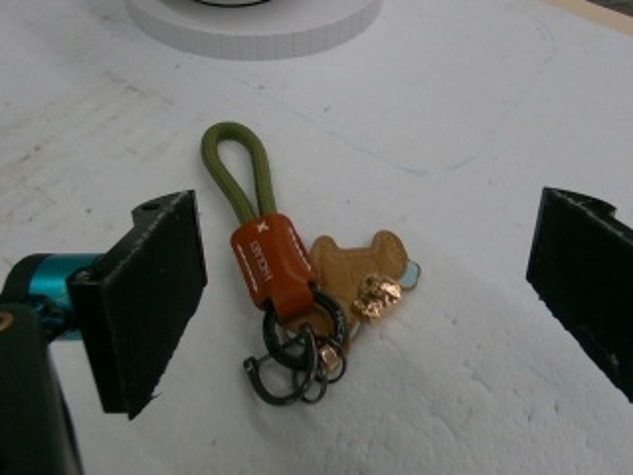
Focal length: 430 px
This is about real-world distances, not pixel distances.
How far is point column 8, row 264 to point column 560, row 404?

0.201 m

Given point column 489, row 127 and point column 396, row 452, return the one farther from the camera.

point column 489, row 127

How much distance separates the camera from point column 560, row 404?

0.140 m

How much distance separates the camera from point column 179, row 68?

0.234 m

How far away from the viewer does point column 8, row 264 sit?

0.161 m

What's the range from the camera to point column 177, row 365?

0.143 m

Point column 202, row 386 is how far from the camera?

0.139 m

